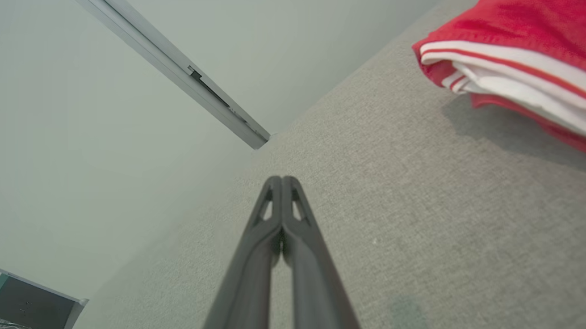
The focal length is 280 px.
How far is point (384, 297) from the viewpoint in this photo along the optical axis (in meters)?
0.160

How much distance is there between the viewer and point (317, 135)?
1.074 feet

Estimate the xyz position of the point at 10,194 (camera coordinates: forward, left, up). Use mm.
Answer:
(753, 820, -88)

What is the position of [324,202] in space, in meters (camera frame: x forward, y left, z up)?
(0.240, -0.027, -0.033)

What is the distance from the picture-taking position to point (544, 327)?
4.45 inches

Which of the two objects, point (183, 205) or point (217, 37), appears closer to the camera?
point (217, 37)

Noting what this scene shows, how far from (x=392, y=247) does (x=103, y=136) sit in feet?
2.493

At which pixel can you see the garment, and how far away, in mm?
(543, 42), 127 mm

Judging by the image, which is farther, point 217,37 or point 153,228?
point 153,228

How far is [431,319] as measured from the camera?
140 mm

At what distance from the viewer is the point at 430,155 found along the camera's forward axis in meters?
0.200

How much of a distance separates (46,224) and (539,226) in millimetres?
1143

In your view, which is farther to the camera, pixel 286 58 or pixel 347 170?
pixel 286 58

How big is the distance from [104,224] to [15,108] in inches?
15.74

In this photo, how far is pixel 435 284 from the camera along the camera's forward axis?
5.83 inches

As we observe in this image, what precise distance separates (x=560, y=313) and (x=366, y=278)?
0.091 metres

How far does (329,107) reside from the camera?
0.364 meters

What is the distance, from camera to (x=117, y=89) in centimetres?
63.1
